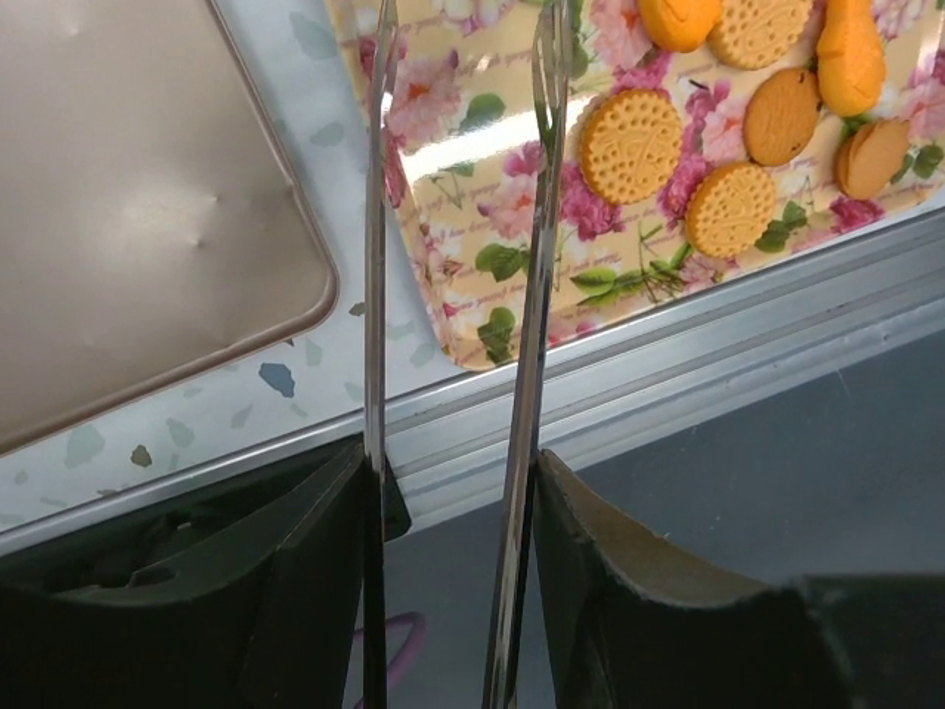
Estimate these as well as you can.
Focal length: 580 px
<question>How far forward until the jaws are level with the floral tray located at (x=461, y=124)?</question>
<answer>5.8 inches</answer>
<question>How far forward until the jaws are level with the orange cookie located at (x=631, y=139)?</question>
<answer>6.1 inches</answer>
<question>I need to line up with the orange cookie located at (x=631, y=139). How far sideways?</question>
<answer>right 2.9 inches</answer>
